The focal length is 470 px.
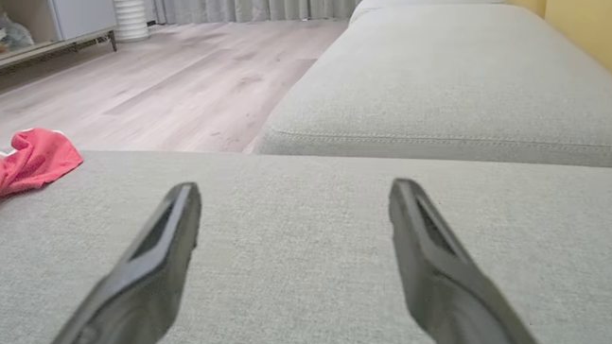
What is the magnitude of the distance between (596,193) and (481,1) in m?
1.41

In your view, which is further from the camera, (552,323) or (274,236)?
(274,236)

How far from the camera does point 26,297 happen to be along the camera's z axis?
0.953ft

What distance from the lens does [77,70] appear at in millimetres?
2584

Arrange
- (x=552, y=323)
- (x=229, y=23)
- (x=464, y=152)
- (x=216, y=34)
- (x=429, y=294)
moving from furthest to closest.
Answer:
(x=229, y=23)
(x=216, y=34)
(x=464, y=152)
(x=552, y=323)
(x=429, y=294)

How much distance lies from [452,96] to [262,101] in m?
1.26

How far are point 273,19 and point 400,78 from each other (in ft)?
10.65

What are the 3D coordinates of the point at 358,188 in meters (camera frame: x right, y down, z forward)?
(0.043, 0.014, 0.391)

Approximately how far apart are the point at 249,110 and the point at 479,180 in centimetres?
144.6

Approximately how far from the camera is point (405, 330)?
248mm

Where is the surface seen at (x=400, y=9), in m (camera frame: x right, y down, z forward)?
(0.286, -0.494, 1.412)

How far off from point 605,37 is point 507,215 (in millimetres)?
773

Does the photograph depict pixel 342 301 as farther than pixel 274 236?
No

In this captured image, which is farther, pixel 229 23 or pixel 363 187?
pixel 229 23

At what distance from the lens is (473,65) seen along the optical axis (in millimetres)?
765

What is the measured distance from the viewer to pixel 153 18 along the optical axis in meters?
3.97

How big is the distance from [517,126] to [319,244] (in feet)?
1.29

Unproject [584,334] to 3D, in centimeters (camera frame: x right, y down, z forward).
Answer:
(14.1, 8.2, 24.1)

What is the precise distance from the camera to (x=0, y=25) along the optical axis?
7.850 feet

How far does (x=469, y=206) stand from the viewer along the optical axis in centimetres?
35.7

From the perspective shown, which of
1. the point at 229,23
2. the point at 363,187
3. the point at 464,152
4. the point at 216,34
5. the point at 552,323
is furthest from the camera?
the point at 229,23

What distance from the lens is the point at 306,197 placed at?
0.38m

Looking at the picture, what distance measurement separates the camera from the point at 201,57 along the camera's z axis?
269.6 cm
